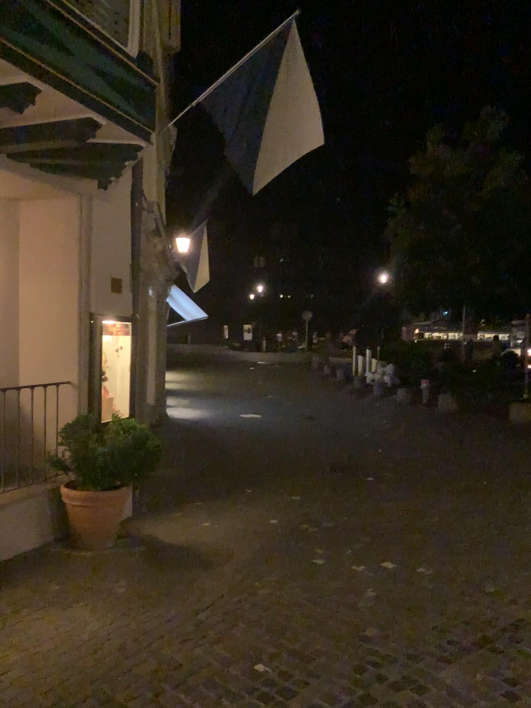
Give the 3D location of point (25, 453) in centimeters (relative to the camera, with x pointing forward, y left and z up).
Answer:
(475, 193, -87)

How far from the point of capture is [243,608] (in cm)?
365

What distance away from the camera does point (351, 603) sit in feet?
12.4

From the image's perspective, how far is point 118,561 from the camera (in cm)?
438

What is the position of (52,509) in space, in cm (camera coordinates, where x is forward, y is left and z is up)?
(483, 174, -134)

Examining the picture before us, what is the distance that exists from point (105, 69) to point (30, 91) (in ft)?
1.88

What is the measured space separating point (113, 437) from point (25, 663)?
1937 millimetres

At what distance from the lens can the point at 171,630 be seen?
131 inches

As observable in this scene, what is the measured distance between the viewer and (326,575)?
4.23 metres

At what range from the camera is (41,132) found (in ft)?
12.3

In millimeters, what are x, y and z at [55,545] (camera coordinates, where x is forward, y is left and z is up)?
(4668, 1660, -1576)

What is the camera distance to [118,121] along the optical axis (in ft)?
13.1

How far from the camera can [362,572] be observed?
14.1ft

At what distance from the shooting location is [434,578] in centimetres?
422

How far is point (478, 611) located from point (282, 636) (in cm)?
133
